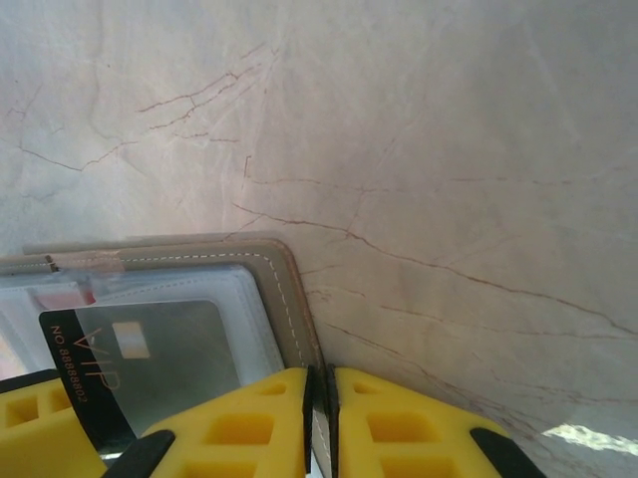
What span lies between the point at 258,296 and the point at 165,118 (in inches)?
1.77

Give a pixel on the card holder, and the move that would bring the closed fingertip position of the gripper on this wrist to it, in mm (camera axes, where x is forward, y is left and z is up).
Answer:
[283,289], offset (-5, 8, 24)

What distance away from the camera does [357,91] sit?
63 millimetres

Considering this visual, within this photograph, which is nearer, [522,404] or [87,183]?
[522,404]

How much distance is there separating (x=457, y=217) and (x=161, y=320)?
3.14 inches

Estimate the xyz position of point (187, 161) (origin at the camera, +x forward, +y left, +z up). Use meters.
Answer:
(0.089, 0.029, 0.018)

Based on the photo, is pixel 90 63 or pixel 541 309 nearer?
pixel 541 309

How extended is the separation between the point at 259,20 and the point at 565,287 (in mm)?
66

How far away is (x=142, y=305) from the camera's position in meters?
0.105

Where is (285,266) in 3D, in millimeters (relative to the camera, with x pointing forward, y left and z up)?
(86, 6, -6)

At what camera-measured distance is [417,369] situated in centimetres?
8.0

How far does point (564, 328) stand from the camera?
62 mm

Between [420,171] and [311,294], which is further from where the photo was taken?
[311,294]

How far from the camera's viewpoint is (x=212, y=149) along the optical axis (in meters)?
0.084

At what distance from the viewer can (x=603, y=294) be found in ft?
0.187

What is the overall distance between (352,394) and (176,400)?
6.3 cm

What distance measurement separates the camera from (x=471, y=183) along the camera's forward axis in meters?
0.060

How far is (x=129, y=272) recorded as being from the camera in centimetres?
11.4
